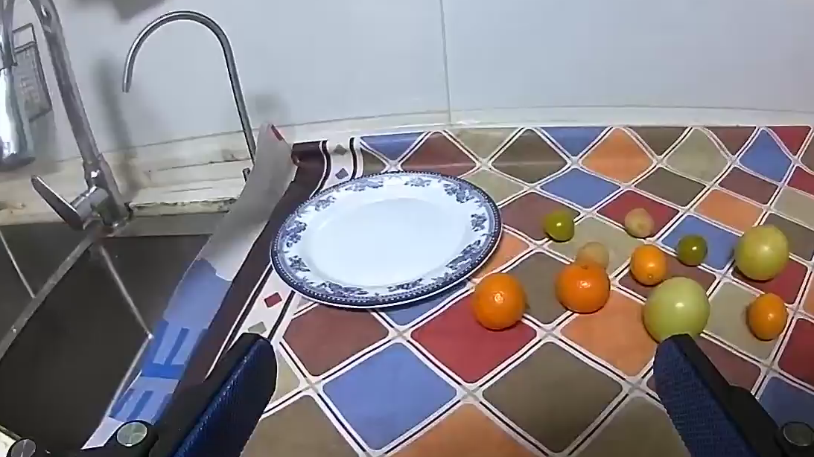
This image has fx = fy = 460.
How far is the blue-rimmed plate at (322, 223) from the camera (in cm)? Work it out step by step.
Real size ~ 21.5 cm
Edge pixels: (271, 256), (501, 224)
Size in the image = sqrt((501 - 271)**2 + (256 - 224)**2) = 232 px
Distance from the camera = focal length * real size / size in the image = 460 * 21.5 / 232 = 42.6 cm
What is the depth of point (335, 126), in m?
0.55
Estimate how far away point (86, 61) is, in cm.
48.0
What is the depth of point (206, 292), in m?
0.38
